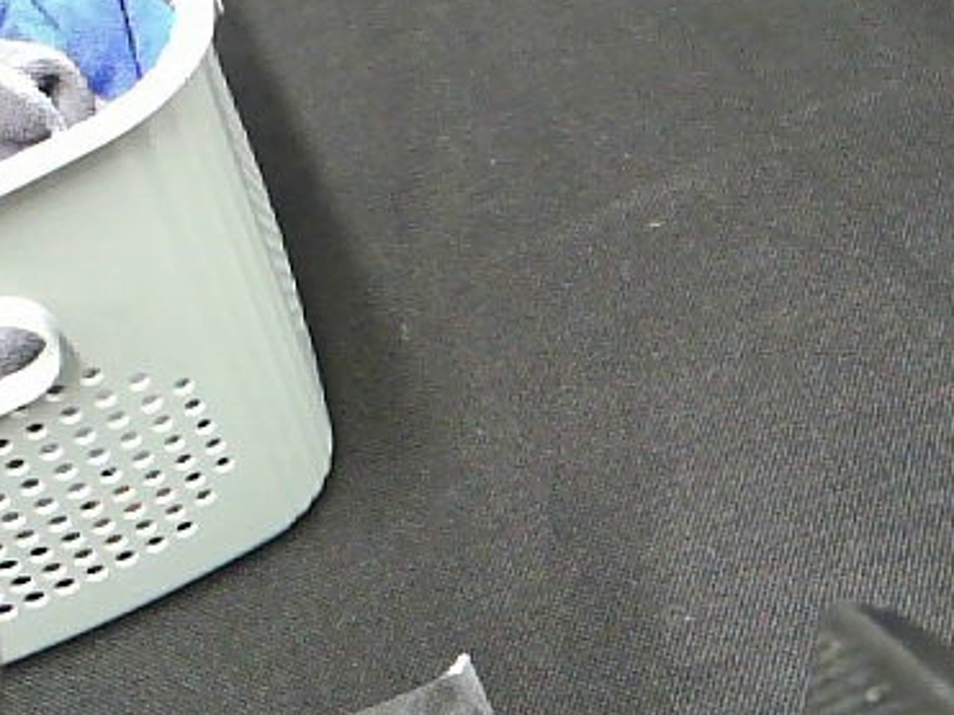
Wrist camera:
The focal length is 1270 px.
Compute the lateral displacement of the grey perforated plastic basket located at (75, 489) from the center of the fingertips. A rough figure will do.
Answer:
Roughly 9 cm to the left.
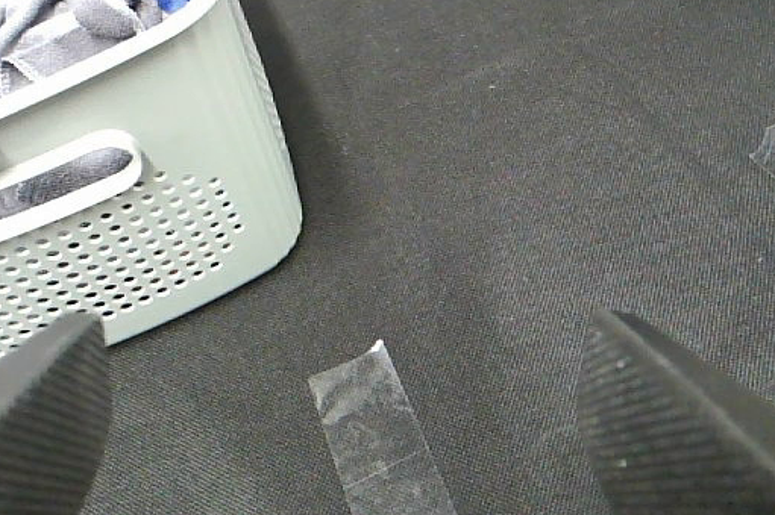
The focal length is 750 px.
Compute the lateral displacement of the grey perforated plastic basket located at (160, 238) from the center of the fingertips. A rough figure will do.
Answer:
Roughly 9 cm to the left.
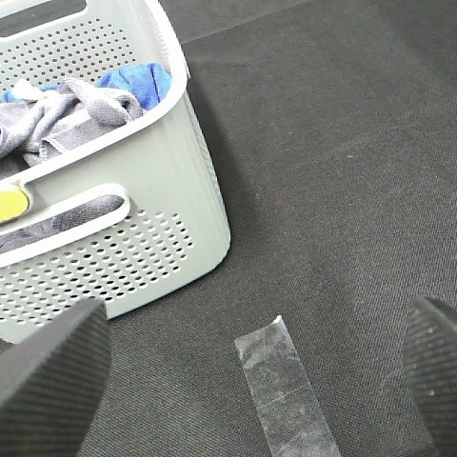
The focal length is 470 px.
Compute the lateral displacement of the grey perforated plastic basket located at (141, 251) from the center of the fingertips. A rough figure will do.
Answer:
Roughly 9 cm to the left.
